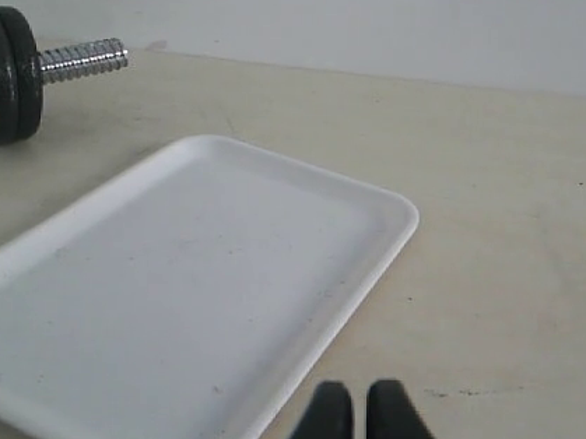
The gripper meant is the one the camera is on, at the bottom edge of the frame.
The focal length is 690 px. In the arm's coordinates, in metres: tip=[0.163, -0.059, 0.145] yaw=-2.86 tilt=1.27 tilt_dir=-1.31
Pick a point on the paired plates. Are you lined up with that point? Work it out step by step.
Paired plates: pixel (0, 58)
Spot straight below the gripper: below the picture
Error right in the picture ≈ -0.227 m
Error up in the picture ≈ 0.355 m
Picture right, in the arm's axes = (cos(yaw), sin(yaw)) = (cos(-2.86), sin(-2.86)) = (-0.961, -0.278)
Picture up, in the arm's axes = (-sin(yaw), cos(yaw)) = (0.278, -0.961)
Move = error right × picture right + error up × picture up = -0.227 × (-0.961, -0.278) + 0.355 × (0.278, -0.961) = (0.317, -0.278) m
Goal = tip + move = (0.163, -0.059) + (0.317, -0.278) = (0.480, -0.337) m
Length of the move = √(0.317² + (-0.278)²) = 0.422 m
Lined up (within 0.02 m)? 0.422 ≥ 0.02, so no
